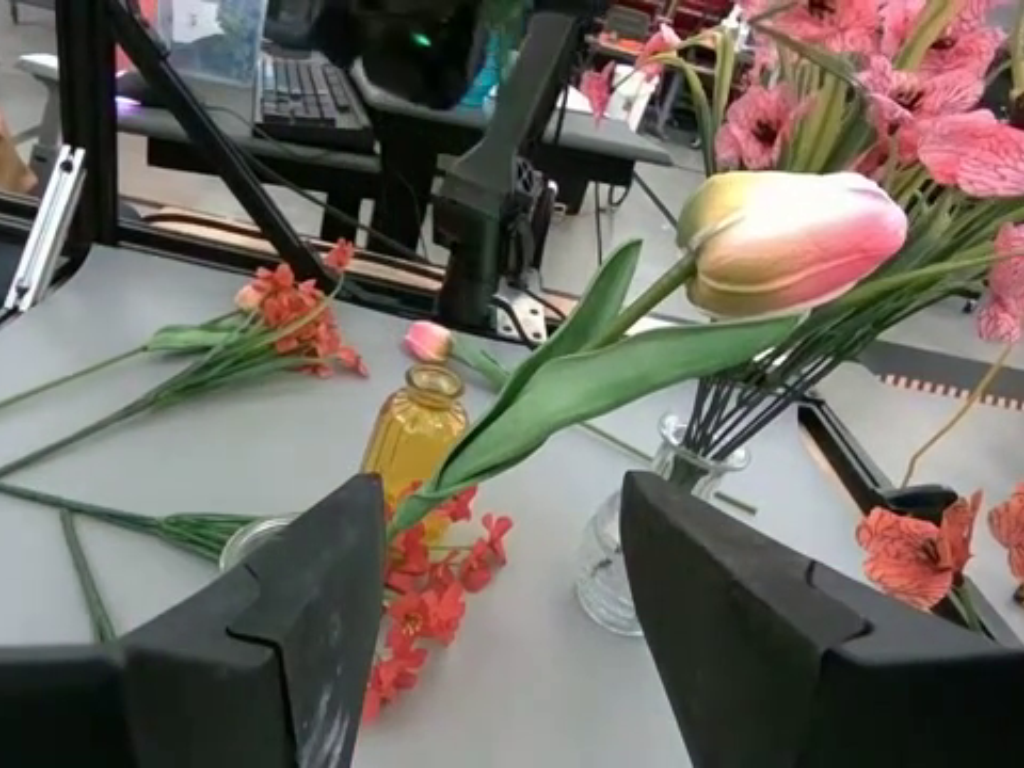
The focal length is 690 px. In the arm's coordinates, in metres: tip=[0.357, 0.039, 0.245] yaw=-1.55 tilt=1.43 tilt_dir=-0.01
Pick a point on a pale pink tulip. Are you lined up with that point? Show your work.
Pale pink tulip: at (794, 240)
Where the gripper would land if it went straight down: below the picture
Gap right in the picture ≈ 0.054 m
Gap up in the picture ≈ 0.051 m
Picture right, in the arm's axes = (cos(yaw), sin(yaw)) = (cos(-1.55), sin(-1.55)) = (0.021, -1.000)
Picture up, in the arm's axes = (-sin(yaw), cos(yaw)) = (1.000, 0.021)
Move = gap right · picture right + gap up · picture up = 0.054 · (0.021, -1.000) + 0.051 · (1.000, 0.021) = (0.052, -0.053) m
Target = tip + move = (0.357, 0.039) + (0.052, -0.053) = (0.409, -0.014) m
Distance to move = √(0.052² + (-0.053)²) = 0.074 m
Lined up (within 0.02 m)? 0.074 ≥ 0.02, so no
